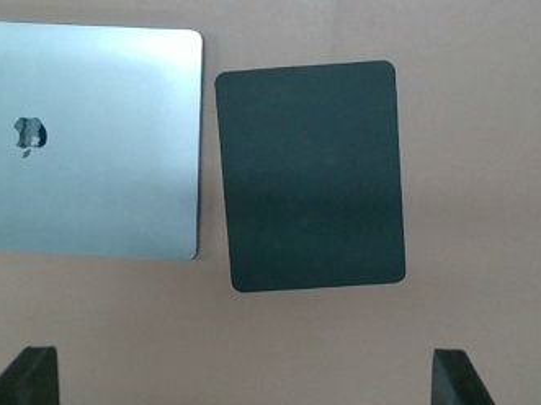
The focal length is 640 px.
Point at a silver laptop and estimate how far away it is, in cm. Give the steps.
Location: (28, 137)
Endpoints: (28, 249), (38, 25)
Size in the image = √((38 − 28)² + (249 − 25)²) = 224 px
Real size ≈ 20.8 cm
Distance from the camera = focal length × real size / size in the image = 640 × 20.8 / 224 = 59.4 cm
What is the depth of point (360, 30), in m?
0.570
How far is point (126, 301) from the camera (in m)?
0.602
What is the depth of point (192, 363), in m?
0.607
